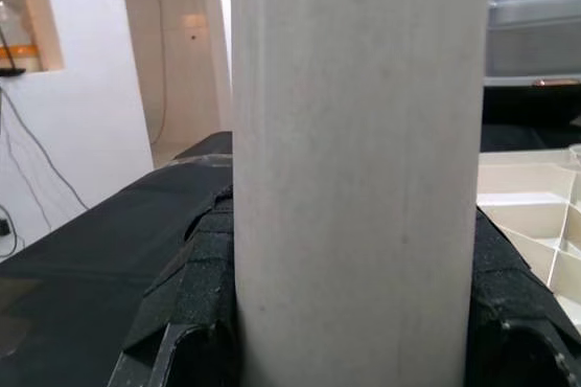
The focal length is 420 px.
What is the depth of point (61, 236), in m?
0.47
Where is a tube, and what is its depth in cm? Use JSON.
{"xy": [356, 118], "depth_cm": 5.5}
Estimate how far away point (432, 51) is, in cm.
5.6
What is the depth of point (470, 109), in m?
0.06
